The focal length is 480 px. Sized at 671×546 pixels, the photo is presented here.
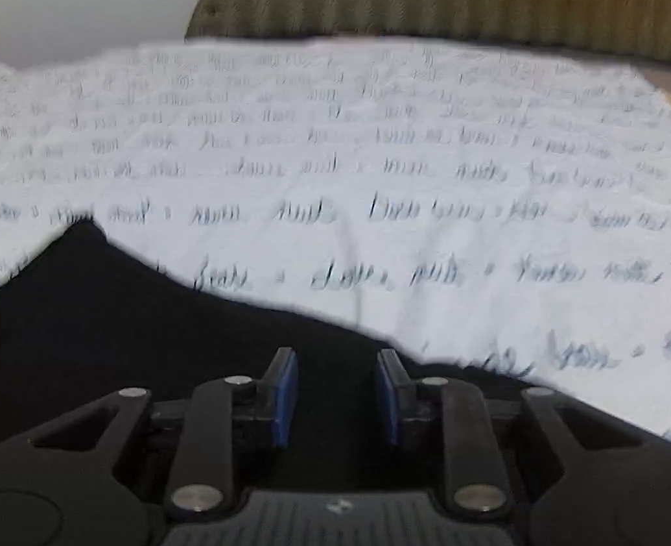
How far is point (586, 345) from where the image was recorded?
0.229 meters

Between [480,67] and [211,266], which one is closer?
[211,266]

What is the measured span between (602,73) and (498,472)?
0.812 meters

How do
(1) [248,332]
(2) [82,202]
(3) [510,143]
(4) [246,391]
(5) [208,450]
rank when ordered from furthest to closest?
(3) [510,143], (2) [82,202], (1) [248,332], (4) [246,391], (5) [208,450]

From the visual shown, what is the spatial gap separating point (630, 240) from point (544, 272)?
0.306 ft

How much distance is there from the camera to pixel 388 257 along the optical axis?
29.4 cm

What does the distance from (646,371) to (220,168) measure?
34.7cm

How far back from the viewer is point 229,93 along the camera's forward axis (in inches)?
21.70

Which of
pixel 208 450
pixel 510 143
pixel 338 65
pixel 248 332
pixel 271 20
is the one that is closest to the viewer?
pixel 208 450

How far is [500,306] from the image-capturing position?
0.257m

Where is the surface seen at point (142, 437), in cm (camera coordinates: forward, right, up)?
(7.9, -3.5, -3.0)

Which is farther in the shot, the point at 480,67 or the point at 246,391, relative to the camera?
the point at 480,67

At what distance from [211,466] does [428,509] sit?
0.032 metres

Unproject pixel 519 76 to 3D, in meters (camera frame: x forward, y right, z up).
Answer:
(0.616, 0.265, 0.281)

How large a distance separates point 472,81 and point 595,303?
421 millimetres

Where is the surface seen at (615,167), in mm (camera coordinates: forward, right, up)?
(403, 272, 99)

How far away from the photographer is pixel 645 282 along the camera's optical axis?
0.876 feet

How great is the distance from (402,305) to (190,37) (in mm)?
1028

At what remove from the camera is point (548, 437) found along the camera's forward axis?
7.2 cm

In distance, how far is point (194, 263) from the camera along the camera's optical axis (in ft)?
0.961

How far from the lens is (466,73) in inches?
23.79

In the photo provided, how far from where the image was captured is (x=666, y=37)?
985 mm

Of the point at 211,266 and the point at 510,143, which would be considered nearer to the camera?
the point at 211,266
